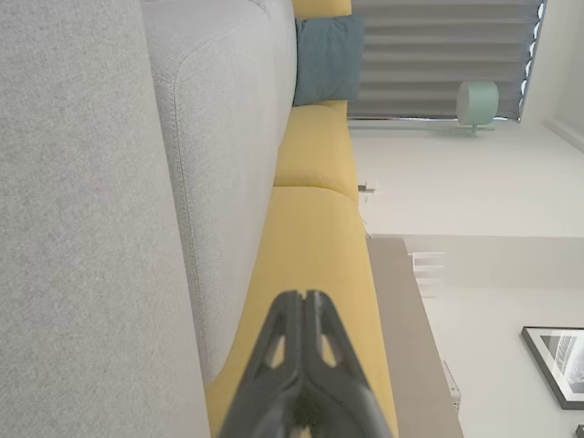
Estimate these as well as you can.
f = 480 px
### What depth would a depth sensor at the camera report for the spot at x=324, y=174, in feet? Tell me briefly.
About 6.1ft from the camera.

### Between the spot at x=483, y=352 and the spot at x=553, y=86, which is further from where the shot was taken? Tell me briefly.
The spot at x=553, y=86 is further away.

### If you measured from the camera, would the spot at x=332, y=29 or the spot at x=224, y=8 be closer? Tell me briefly.
The spot at x=224, y=8.

### Is the spot at x=254, y=79 nearer the camera than the spot at x=287, y=164 is?
yes

### What's the distance between the spot at x=332, y=29 and the spot at x=324, y=174, in feet? Tell me briefly.
It comes to 4.0ft.

